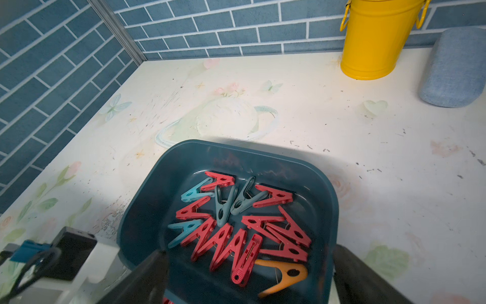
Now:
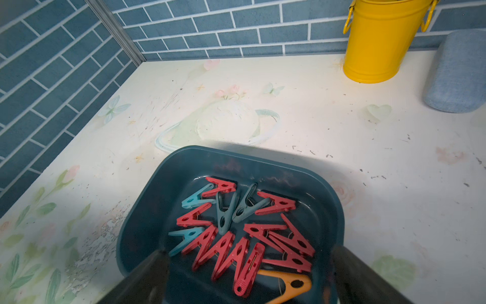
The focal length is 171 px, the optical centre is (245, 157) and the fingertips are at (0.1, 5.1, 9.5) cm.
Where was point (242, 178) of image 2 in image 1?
[241, 172]
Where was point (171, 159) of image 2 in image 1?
[171, 153]
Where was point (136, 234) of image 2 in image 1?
[136, 228]
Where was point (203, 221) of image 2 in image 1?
[201, 213]
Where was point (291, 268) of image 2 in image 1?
[287, 258]
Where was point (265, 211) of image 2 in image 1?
[263, 204]
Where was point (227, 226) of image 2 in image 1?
[225, 218]
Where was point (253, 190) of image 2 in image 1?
[251, 183]
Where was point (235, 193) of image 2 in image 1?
[234, 186]
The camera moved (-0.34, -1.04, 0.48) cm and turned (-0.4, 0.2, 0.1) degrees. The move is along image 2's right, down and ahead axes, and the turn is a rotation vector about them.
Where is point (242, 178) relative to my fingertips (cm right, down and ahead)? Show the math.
In image 1: (241, 172)
Lens distortion: small
Corrected for the turn = (241, 172) rotated by (0.4, -0.2, -0.1) degrees = (240, 171)
Parallax in y = 171 - 178 = -7 px, too small to triangulate
Estimated depth ≈ 27.5 cm
Right of the camera ≈ -0.4 cm
Down from the camera ≈ 3.2 cm
Offset = (right, down, depth) - fingertips = (-0.4, 3.2, 27.5) - (0.1, 5.1, 9.5) = (-0.5, -1.9, 18.0) cm
Would closing now pinch that exact spot? no
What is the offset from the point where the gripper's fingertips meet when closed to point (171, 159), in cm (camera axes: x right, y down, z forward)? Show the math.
In image 1: (171, 153)
Lens distortion: small
Corrected for the turn = (171, 153) rotated by (0.4, -0.2, -0.1) degrees = (170, 152)
Parallax in y = 152 - 159 = -7 px, too small to triangulate
Estimated depth ≈ 26.2 cm
Right of the camera = (x - centre x) × depth / focal length = (171 - 245) × 26.2 / 171 = -11.3 cm
Down from the camera = (y - centre y) × depth / focal length = (159 - 157) × 26.2 / 171 = 0.3 cm
Offset = (right, down, depth) - fingertips = (-11.3, 0.3, 26.2) - (0.1, 5.1, 9.5) = (-11.4, -4.8, 16.7) cm
Would closing now pinch that exact spot? no
